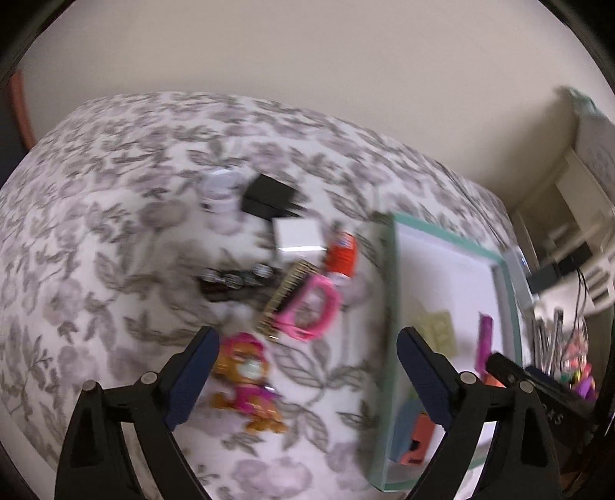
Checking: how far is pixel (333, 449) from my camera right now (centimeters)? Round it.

16 centimeters

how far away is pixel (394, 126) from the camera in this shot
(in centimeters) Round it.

41 centimeters

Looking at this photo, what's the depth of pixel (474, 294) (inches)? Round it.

11 inches

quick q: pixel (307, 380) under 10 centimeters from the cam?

no

